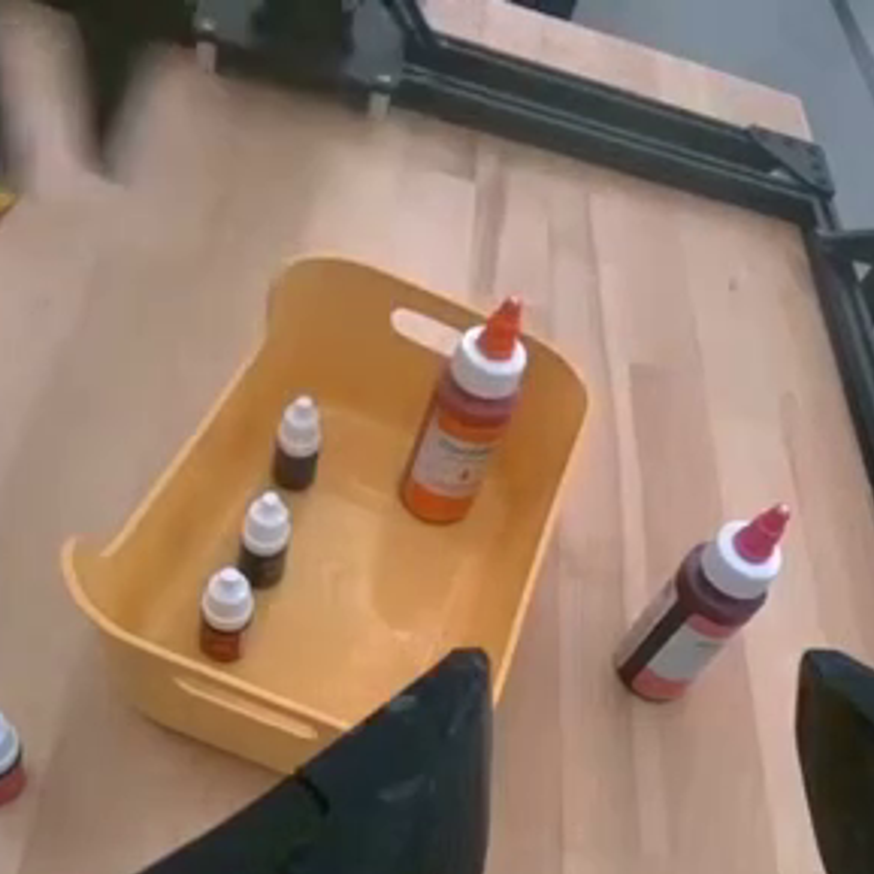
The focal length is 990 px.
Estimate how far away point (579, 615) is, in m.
0.45
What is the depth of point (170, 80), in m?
0.58
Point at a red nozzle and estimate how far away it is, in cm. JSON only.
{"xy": [500, 331], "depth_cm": 37.9}
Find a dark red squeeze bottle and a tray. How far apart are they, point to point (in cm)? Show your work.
Dark red squeeze bottle: at (694, 606), depth ~ 38.3 cm
Tray: at (143, 654), depth ~ 30.1 cm
Difference across the image ~ 18.2 cm
Depth difference = 38.3 - 30.1 = 8.2 cm
Straight-line distance = sqrt(difference across the image**2 + depth difference**2) = sqrt(18.2**2 + 8.2**2) = 20.0 cm
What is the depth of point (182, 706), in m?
0.33
